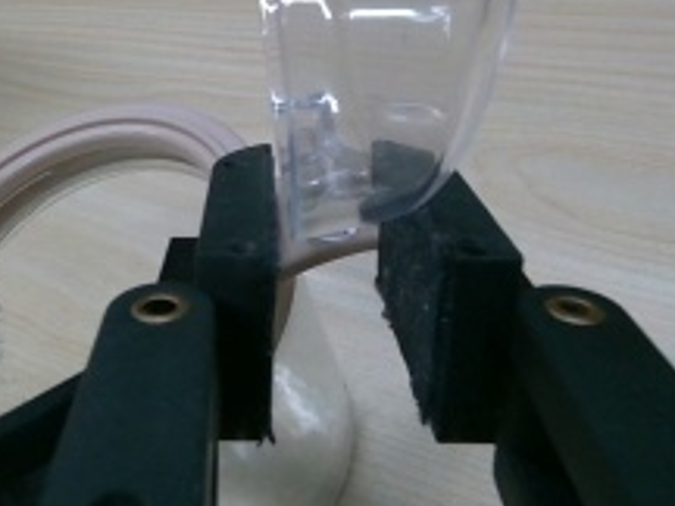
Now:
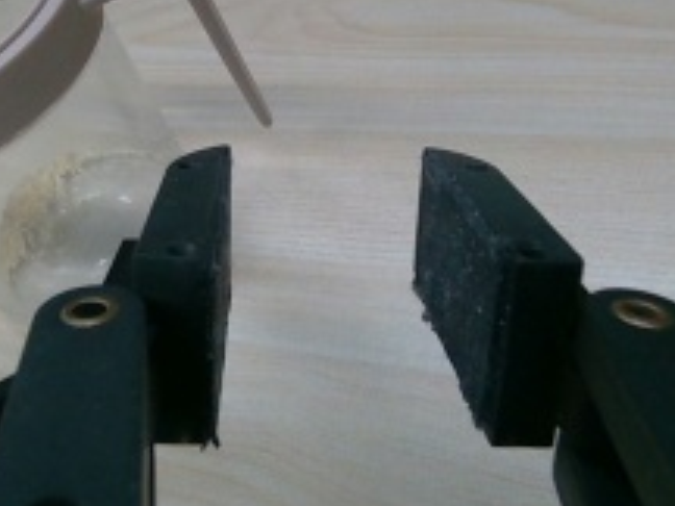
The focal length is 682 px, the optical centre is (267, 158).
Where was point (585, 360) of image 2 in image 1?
on the gripper
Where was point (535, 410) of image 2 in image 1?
on the gripper
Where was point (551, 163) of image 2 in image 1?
out of view
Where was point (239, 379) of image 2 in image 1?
out of view
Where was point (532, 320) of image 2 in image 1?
on the gripper
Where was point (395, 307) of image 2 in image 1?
out of view
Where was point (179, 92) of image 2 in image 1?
hidden
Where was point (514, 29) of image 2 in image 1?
out of view
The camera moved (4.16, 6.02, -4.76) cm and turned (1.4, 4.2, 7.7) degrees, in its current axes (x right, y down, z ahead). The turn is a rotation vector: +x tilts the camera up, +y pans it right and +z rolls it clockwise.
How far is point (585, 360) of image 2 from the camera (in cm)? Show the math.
Match in image 1: it moves with the camera, so can't triangulate
Estimated depth ≈ 7.0 cm
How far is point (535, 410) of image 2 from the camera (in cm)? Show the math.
Match in image 1: it moves with the camera, so can't triangulate
Estimated depth ≈ 7.8 cm
